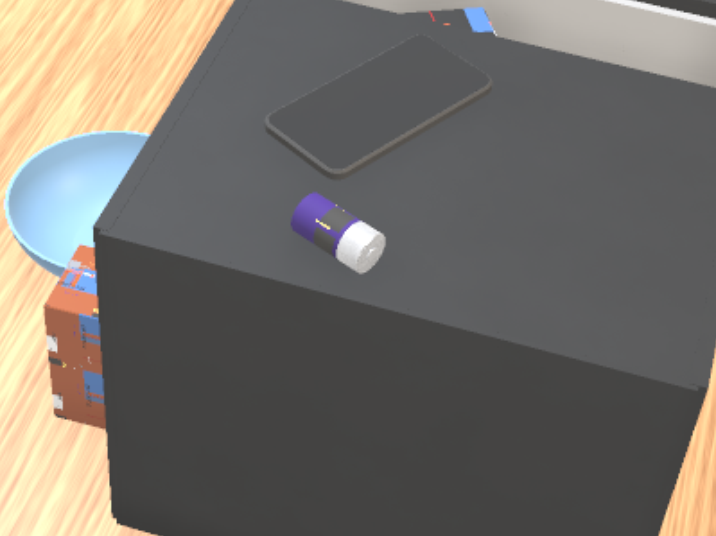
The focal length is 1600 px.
1. Could you estimate how far the battery at pixel column 338, row 232 is from the camera? A rough figure will do.
36 inches
2. Could you estimate how far pixel column 679, row 164 is from the camera? A rough figure will do.
39 inches
3. Could you estimate how far the phone at pixel column 377, row 106 is from the camera? A rough figure will do.
40 inches
4. Could you estimate how far pixel column 201, row 81 is from the camera? A rough figure will do.
40 inches
5. Could you estimate how far pixel column 87, row 425 is from the camera? A rough figure will do.
47 inches
